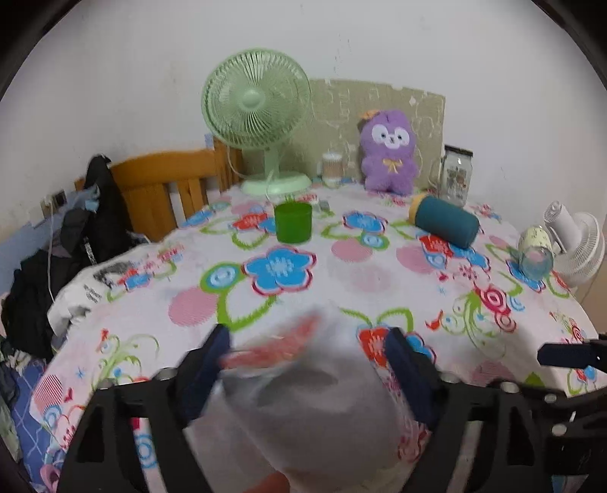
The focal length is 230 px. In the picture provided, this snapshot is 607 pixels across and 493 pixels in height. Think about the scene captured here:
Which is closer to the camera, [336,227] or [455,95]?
[336,227]

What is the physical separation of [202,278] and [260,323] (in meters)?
0.103

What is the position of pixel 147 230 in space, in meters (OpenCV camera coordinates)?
(-0.626, -0.138, 0.765)

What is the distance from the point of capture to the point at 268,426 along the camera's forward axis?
0.395ft

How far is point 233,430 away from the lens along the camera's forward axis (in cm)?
11.7

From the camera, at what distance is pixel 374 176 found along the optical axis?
0.491m

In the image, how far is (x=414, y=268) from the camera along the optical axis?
257 millimetres

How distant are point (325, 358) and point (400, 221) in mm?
291

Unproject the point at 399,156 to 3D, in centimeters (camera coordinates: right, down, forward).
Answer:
(21.2, -24.6, 45.7)

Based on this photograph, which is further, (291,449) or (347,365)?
(347,365)

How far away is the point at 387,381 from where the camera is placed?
146 millimetres

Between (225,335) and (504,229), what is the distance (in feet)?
1.815

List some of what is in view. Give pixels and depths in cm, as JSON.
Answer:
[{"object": "white cup", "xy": [304, 379], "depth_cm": 15.1}]

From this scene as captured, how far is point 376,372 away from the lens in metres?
0.153

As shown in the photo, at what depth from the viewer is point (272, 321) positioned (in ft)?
0.652

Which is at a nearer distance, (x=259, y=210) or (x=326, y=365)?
(x=326, y=365)

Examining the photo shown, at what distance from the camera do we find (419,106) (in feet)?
1.486

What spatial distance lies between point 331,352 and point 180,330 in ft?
0.448
